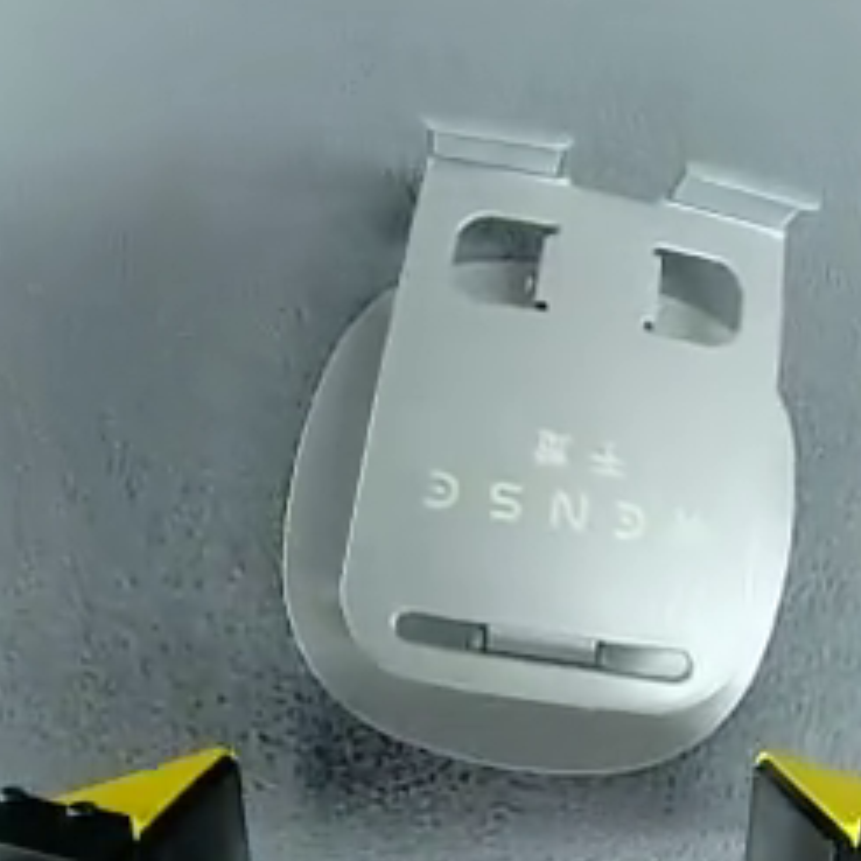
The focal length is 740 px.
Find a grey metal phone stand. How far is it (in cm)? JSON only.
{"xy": [547, 502], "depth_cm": 10.2}
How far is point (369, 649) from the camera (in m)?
0.100
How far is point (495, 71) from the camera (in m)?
0.127
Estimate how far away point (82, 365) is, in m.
0.119
